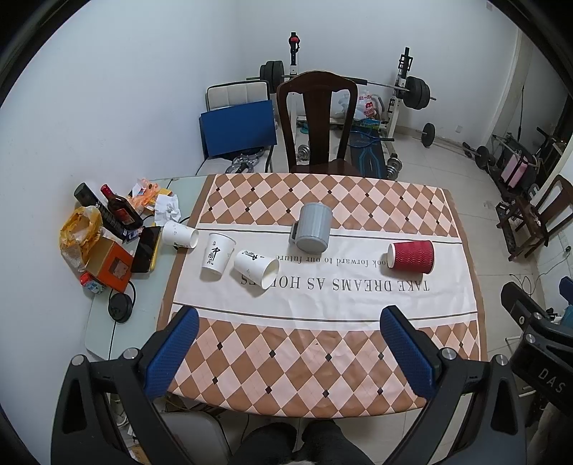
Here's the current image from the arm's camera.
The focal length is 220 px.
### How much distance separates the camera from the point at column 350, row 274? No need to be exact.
~50 cm

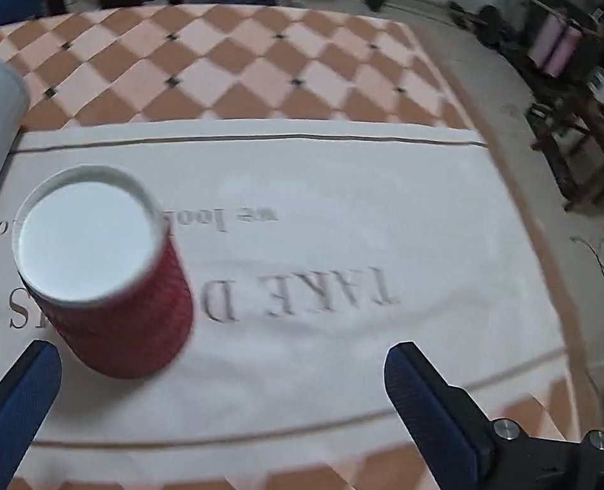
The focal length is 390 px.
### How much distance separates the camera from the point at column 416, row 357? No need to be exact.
~11 cm

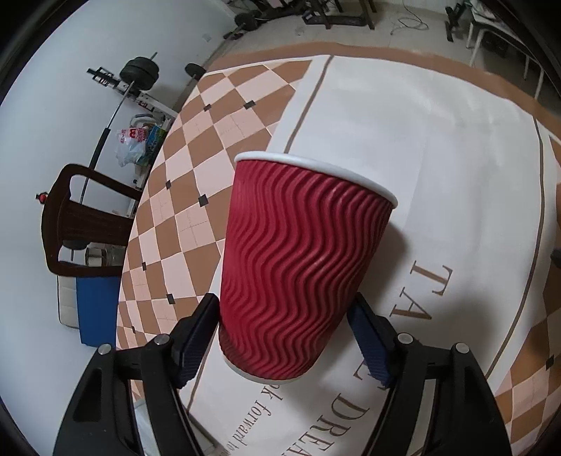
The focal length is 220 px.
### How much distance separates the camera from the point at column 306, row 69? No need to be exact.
~18 cm

